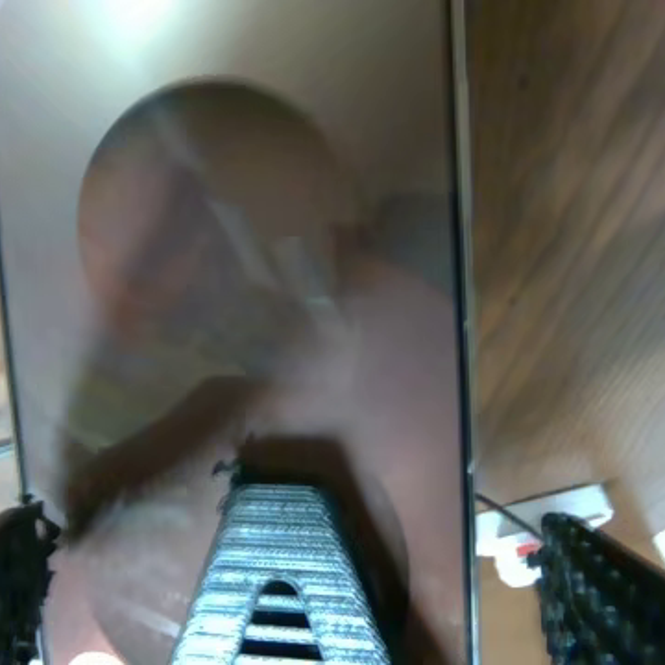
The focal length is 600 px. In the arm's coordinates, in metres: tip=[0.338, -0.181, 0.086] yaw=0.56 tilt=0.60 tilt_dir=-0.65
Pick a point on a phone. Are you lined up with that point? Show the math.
Phone: pixel (228, 348)
Where the gripper would land if lowered vertically: (304, 545)
Error right in the image ≈ -0.005 m
Error up in the image ≈ 0.018 m
Image right, in the arm's axes = (cos(yaw), sin(yaw)) = (cos(0.56), sin(0.56)) = (0.847, 0.531)
Image up, in the arm's axes = (-sin(yaw), cos(yaw)) = (-0.531, 0.847)
Move = error right × image right + error up × image up = -0.005 × (0.847, 0.531) + 0.018 × (-0.531, 0.847) = (-0.014, 0.013) m
Target = tip + move = (0.338, -0.181) + (-0.014, 0.013) = (0.324, -0.168) m
Distance to move = √((-0.014)² + 0.013²) = 0.019 m
Lined up (within 0.02 m)? 0.019 < 0.02, so yes
